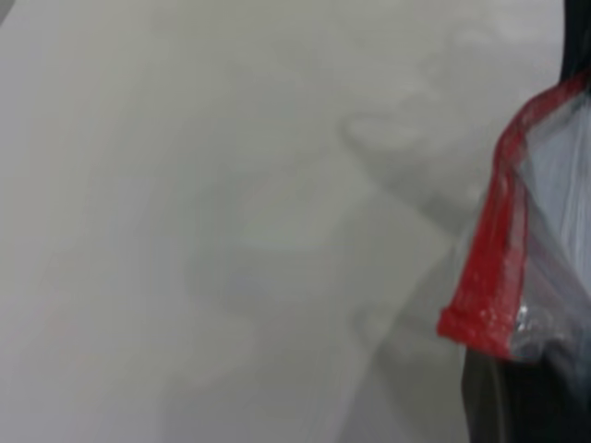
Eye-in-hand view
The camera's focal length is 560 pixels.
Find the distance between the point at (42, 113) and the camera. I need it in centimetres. ~33.2 centimetres.
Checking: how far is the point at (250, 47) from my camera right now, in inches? ~15.2 inches.
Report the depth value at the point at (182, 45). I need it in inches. ~15.0 inches.
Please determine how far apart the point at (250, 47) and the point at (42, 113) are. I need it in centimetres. ~14.0 centimetres.
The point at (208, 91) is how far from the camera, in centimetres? ~35.3 centimetres.
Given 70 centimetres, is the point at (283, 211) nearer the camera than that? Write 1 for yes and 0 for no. 1
